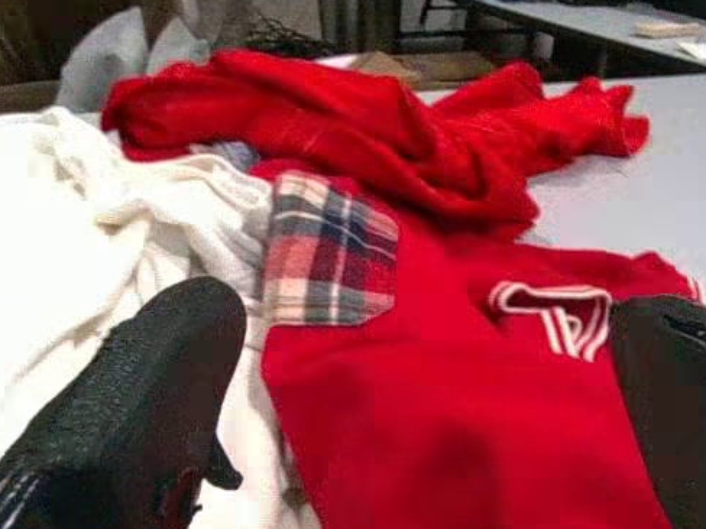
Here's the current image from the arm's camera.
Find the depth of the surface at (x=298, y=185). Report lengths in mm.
255 mm
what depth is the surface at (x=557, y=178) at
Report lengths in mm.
462 mm
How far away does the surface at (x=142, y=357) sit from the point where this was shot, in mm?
72 mm
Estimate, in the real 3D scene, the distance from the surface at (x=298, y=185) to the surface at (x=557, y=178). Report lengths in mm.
280 mm
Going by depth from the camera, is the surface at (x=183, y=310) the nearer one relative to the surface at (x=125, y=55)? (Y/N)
Y
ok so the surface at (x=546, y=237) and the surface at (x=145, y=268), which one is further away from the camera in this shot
the surface at (x=546, y=237)
